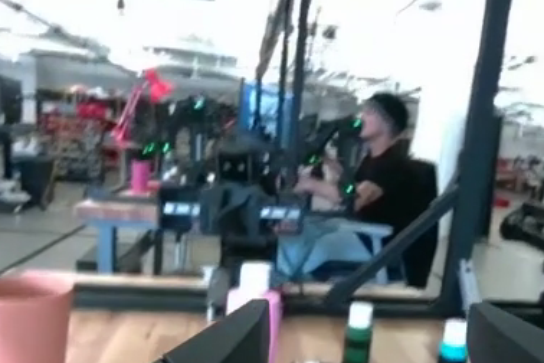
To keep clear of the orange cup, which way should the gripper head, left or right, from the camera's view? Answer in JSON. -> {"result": "right"}
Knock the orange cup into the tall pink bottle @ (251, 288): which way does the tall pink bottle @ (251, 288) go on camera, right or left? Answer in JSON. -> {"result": "right"}
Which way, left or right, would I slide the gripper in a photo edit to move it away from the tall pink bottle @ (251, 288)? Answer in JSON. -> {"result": "right"}
